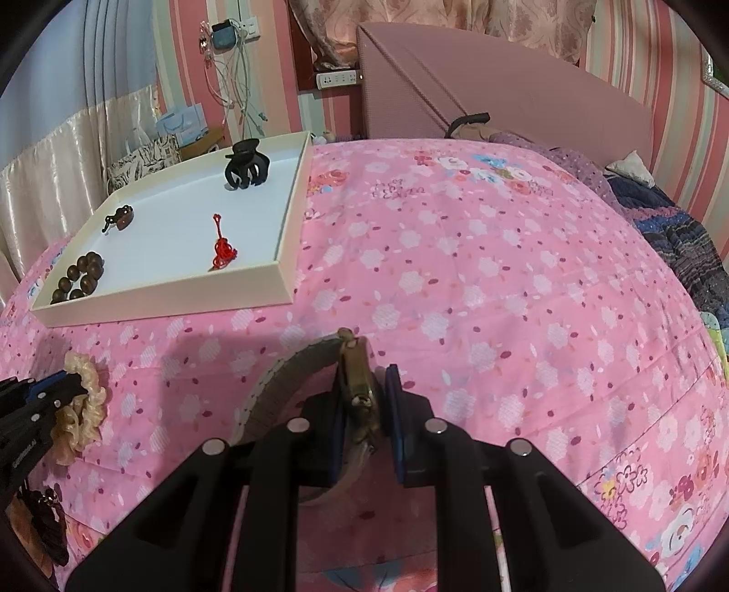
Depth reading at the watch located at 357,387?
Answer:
9.0 cm
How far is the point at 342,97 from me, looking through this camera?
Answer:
87.6 cm
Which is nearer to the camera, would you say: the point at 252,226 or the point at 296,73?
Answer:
The point at 252,226
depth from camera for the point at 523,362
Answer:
12.8 cm
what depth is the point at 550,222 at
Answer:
20.4 cm
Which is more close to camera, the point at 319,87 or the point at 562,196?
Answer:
The point at 562,196
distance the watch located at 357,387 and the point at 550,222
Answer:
22.4 cm
